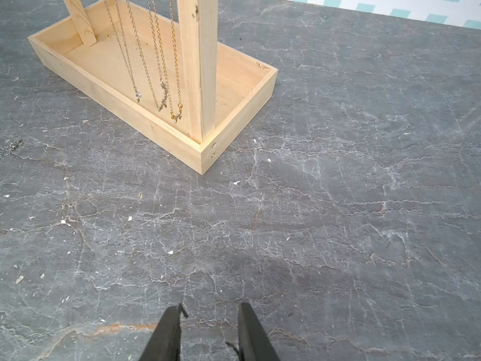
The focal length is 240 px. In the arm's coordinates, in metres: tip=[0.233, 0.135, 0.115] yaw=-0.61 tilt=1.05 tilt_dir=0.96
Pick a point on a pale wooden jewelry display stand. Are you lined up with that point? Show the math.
Pale wooden jewelry display stand: pixel (226, 80)
Where the gripper would land if lowered vertically: (210, 341)
Gap right in the picture ~ 0.022 m
Gap up in the picture ~ 0.296 m
Picture right, in the arm's axes = (cos(yaw), sin(yaw)) = (cos(-0.61), sin(-0.61)) = (0.820, -0.573)
Picture up, in the arm's axes = (-sin(yaw), cos(yaw)) = (0.573, 0.820)
Move = gap right * picture right + gap up * picture up = 0.022 * (0.820, -0.573) + 0.296 * (0.573, 0.820) = (0.188, 0.230) m
New position = tip + move = (0.233, 0.135) + (0.188, 0.230) = (0.421, 0.365) m
Length of the move = sqrt(0.188**2 + 0.230**2) = 0.297 m
Lined up (within 0.02 m)? 0.297 >= 0.02, so no
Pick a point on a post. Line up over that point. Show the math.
Post: pixel (203, 8)
Where the gripper would land if lowered vertically: (210, 341)
Gap right in the picture ~ -0.005 m
Gap up in the picture ~ 0.164 m
Picture right, in the arm's axes = (cos(yaw), sin(yaw)) = (cos(-0.61), sin(-0.61)) = (0.820, -0.573)
Picture up, in the arm's axes = (-sin(yaw), cos(yaw)) = (0.573, 0.820)
Move = gap right * picture right + gap up * picture up = -0.005 * (0.820, -0.573) + 0.164 * (0.573, 0.820) = (0.090, 0.137) m
New position = tip + move = (0.233, 0.135) + (0.090, 0.137) = (0.323, 0.272) m
Length of the move = sqrt(0.090**2 + 0.137**2) = 0.164 m
Lined up before moving (within 0.02 m)? 0.164 >= 0.02, so no
